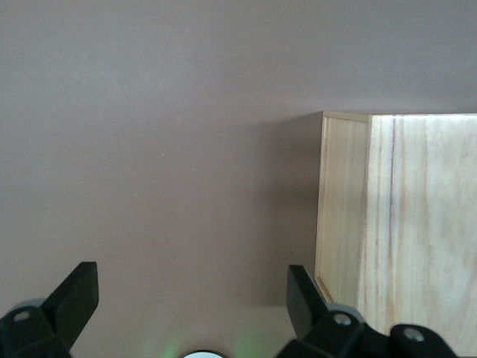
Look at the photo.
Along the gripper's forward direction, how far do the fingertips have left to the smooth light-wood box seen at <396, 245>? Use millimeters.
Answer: 260 millimetres.
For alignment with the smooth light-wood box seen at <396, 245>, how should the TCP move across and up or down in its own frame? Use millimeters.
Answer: Right 256 millimetres / down 72 millimetres.
